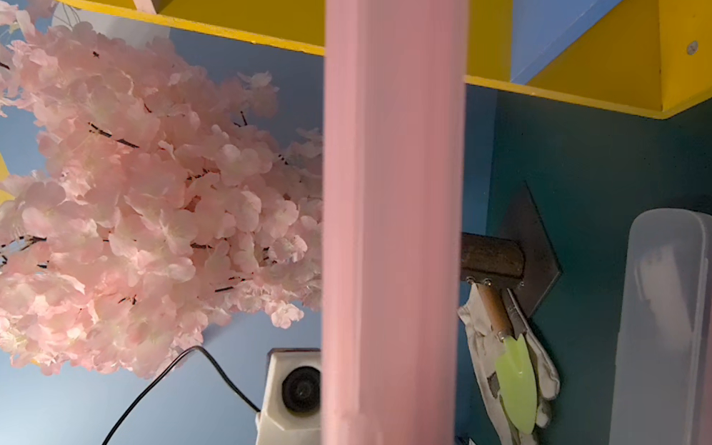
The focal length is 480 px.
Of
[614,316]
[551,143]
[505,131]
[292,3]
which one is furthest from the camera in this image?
[505,131]

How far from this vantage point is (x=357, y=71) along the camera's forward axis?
6.5 centimetres

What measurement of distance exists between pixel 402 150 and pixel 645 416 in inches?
15.25

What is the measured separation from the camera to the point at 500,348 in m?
0.596

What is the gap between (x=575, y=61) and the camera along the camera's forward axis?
0.369 metres

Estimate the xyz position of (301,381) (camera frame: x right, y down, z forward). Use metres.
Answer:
(-0.025, 0.068, 0.221)

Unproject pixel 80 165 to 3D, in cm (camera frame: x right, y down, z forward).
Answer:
(-25.7, -5.1, 45.1)

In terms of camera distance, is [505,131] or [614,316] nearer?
[614,316]

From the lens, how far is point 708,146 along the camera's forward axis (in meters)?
0.349

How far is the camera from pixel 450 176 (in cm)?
6.7

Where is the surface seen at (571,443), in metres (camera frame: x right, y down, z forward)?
(0.209, 0.198, 0.464)

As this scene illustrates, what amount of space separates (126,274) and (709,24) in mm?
485

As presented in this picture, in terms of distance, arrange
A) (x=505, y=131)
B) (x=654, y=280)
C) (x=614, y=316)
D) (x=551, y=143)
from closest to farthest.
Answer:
(x=654, y=280) < (x=614, y=316) < (x=551, y=143) < (x=505, y=131)

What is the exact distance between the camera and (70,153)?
1.493ft

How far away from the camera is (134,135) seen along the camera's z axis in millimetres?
445

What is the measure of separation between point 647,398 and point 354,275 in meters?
0.381

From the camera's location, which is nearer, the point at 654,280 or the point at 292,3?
the point at 292,3

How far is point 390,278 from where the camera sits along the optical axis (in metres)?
0.067

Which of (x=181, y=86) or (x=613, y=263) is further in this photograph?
(x=181, y=86)

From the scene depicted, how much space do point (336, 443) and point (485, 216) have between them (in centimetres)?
69.3

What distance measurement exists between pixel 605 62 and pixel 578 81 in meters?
0.031

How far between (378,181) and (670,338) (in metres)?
0.366

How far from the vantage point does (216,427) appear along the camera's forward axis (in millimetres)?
722
